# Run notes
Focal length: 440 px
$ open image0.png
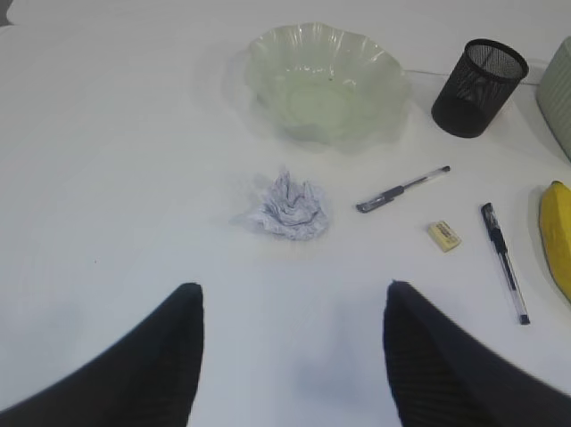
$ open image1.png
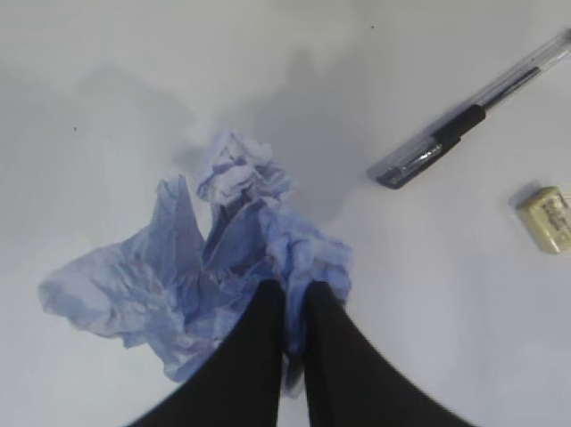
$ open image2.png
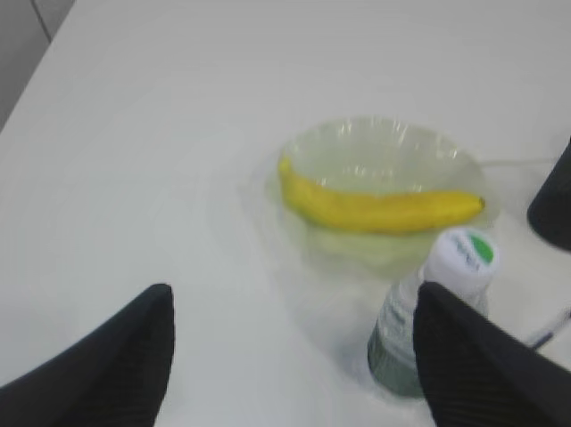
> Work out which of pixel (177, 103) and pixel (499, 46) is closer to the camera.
pixel (177, 103)
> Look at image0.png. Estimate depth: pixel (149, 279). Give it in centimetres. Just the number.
41.2
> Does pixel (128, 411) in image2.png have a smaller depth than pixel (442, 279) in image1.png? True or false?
True
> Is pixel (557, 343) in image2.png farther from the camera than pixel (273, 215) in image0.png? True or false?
False
